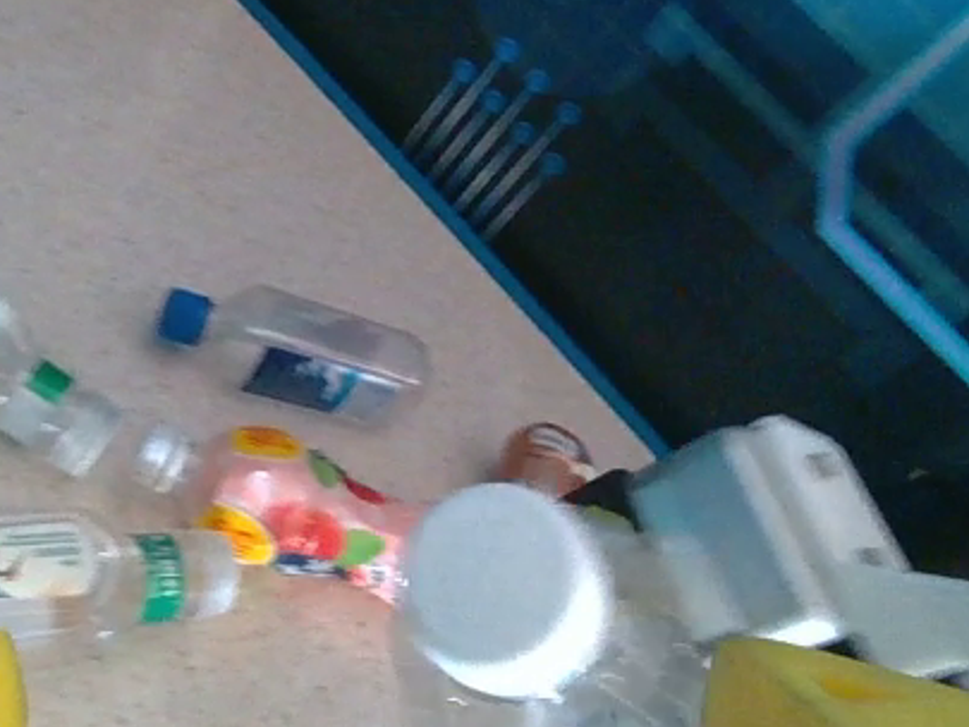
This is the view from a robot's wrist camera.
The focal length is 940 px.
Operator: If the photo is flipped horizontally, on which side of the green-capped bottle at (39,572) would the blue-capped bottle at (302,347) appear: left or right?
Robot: Left.
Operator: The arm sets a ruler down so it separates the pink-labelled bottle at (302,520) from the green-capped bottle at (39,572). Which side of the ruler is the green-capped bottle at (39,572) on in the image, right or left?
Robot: Left.
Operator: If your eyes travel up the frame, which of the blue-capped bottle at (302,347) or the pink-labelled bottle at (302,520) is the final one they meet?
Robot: The blue-capped bottle.
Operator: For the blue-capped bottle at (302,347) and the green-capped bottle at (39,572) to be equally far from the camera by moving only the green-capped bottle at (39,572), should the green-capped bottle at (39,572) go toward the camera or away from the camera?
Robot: Away from the camera.
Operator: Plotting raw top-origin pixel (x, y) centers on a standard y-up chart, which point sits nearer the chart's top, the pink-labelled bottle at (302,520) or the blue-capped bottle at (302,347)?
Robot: The pink-labelled bottle.
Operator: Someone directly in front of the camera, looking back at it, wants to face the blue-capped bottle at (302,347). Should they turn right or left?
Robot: Right.
